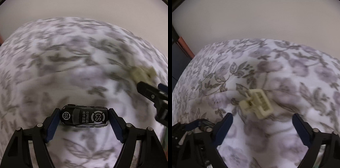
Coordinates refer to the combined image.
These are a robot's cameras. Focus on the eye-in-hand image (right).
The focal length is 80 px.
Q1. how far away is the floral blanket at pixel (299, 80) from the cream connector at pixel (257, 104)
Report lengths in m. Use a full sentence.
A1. In the real scene, the cream connector at pixel (257, 104) and the floral blanket at pixel (299, 80) are separated by 0.114 metres, point to point.

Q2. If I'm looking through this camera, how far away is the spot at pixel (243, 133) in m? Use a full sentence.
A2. In camera coordinates, the spot at pixel (243, 133) has a depth of 0.134 metres.

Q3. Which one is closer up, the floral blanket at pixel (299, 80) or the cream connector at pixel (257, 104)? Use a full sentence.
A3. Between the floral blanket at pixel (299, 80) and the cream connector at pixel (257, 104), the one closer to the camera is the cream connector.

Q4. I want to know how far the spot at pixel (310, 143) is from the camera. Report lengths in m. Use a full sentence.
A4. Judging by eye, the spot at pixel (310, 143) is 0.046 metres from the camera.

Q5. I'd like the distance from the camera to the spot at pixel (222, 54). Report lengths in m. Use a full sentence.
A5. Measured from the camera, the spot at pixel (222, 54) is 0.314 metres away.

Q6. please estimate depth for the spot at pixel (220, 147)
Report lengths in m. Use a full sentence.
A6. Seen from the camera, the spot at pixel (220, 147) lies at a depth of 0.125 metres.

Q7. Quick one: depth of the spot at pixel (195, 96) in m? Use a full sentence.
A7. The distance from the camera to the spot at pixel (195, 96) is 0.231 metres.

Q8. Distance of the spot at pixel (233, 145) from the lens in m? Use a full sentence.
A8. The spot at pixel (233, 145) has a depth from the camera of 0.123 metres.

